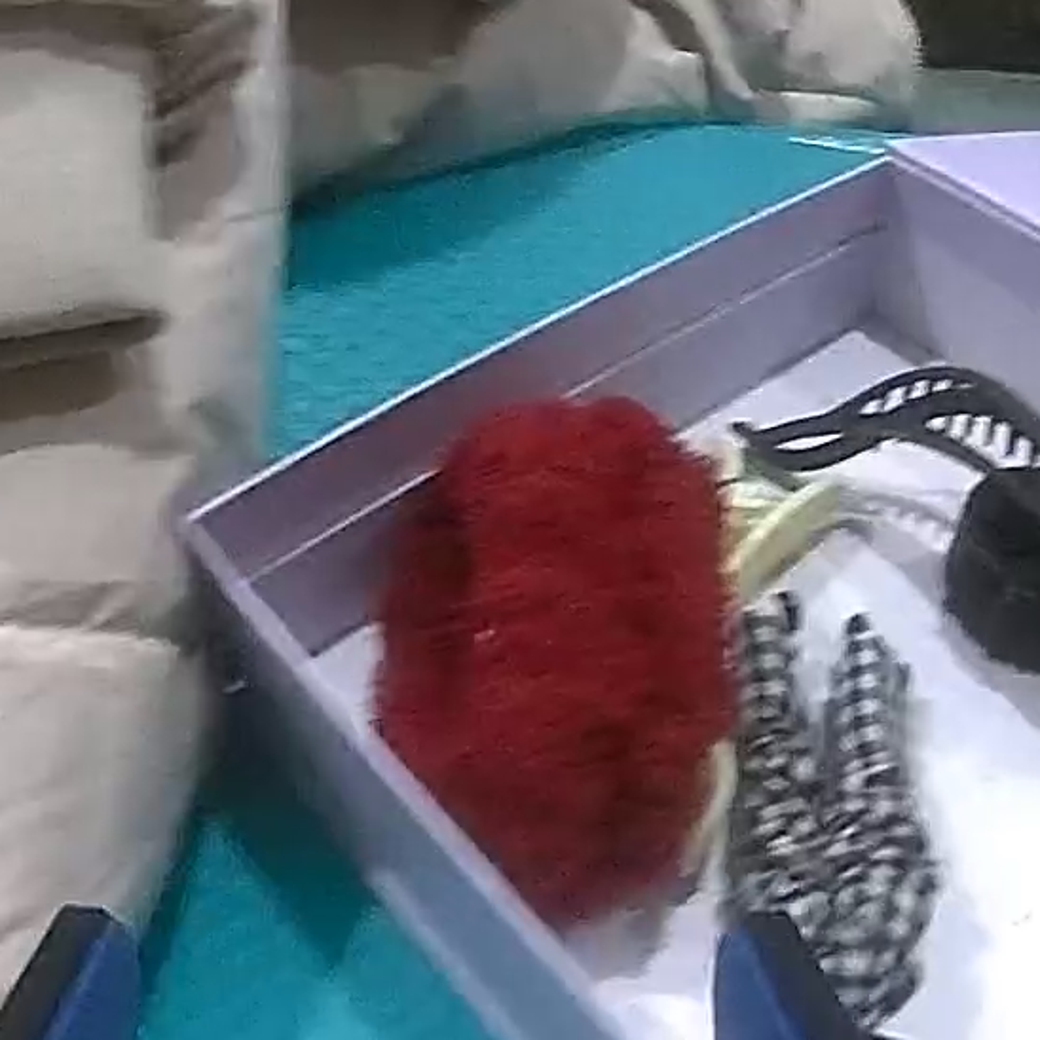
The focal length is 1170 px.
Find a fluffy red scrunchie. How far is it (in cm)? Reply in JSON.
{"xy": [555, 596], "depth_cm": 19.9}
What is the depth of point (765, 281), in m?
0.294
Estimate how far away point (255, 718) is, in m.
0.254
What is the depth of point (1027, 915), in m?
0.213
